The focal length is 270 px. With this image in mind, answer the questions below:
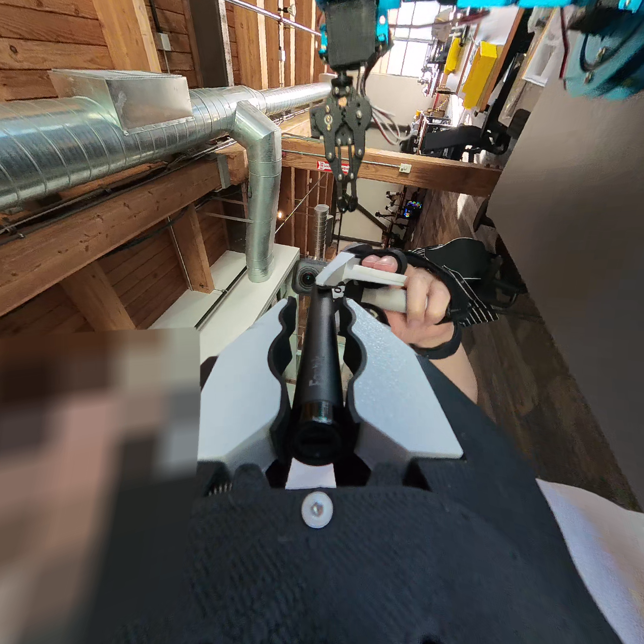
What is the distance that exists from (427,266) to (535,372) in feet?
6.954

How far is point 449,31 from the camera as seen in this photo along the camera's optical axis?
328.7 centimetres

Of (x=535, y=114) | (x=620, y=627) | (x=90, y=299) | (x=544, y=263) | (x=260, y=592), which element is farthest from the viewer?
(x=90, y=299)

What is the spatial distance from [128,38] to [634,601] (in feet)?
10.607

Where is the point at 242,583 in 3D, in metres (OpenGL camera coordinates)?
(-0.012, -0.040, -0.042)

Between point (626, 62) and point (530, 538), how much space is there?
0.987ft

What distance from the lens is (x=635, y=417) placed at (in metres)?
0.196

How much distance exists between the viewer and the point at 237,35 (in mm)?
3319

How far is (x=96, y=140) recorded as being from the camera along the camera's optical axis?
137.5cm

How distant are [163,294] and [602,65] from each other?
350.7 centimetres

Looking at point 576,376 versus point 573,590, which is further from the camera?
point 576,376

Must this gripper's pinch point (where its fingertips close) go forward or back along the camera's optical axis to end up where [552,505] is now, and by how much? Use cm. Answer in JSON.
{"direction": "forward", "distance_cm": 9.9}

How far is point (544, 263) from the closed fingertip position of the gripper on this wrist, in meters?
0.335

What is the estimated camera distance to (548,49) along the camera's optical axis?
1.052m

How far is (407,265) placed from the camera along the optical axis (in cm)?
27.2

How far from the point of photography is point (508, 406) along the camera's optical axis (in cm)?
206.4

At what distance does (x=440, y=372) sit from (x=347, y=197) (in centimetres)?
26.1

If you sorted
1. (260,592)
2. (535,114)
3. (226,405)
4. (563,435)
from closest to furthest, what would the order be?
(260,592), (226,405), (535,114), (563,435)

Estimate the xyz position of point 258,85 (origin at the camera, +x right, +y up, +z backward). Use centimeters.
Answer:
(-85.3, 315.3, -360.5)

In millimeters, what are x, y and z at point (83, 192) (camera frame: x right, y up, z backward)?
(-1510, 820, -1710)

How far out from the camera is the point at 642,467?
184 mm

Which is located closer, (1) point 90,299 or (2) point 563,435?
(2) point 563,435

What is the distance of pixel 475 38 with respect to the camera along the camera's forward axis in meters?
2.421

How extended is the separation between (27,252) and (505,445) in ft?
6.468

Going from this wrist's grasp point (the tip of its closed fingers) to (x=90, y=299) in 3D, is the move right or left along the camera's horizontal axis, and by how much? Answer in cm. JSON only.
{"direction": "left", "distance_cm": 174.7}

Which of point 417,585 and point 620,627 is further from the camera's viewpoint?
point 620,627

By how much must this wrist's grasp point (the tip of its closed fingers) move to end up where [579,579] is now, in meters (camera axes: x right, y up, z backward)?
(0.045, -0.056, 0.108)
